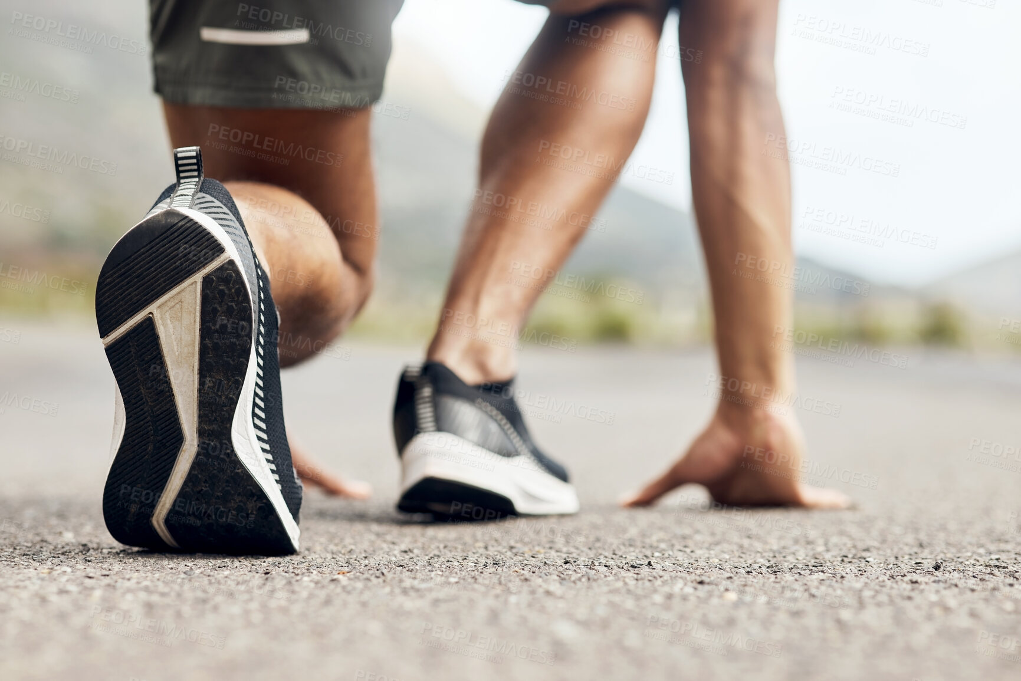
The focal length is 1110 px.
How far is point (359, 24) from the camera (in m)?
0.925
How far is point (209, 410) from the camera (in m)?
0.743
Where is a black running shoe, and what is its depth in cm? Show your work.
Pixel: (194, 380)
Opposite edges: (176, 150), (209, 551)
Span in pixels = √((209 - 176)² + (551 - 150)²) = 402 px
Physical span ≈ 27.0 cm
Distance from the camera = focal length · physical span / span in pixels = 1110 · 27.0 / 402 = 74.6 cm
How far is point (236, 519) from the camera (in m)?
0.754
